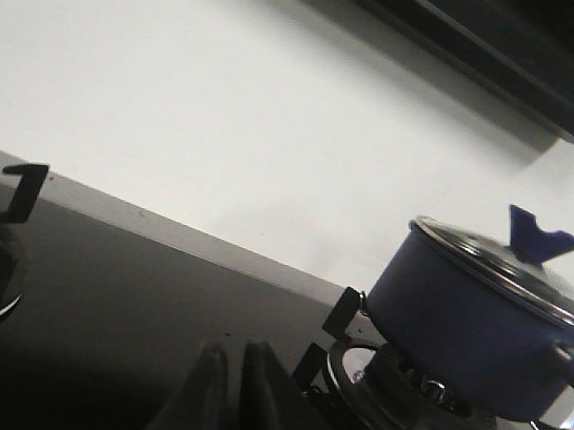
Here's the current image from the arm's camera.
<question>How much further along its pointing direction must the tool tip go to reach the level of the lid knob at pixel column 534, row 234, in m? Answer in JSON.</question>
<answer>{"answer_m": 0.257}</answer>
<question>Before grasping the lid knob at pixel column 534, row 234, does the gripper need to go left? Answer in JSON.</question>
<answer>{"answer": false}</answer>
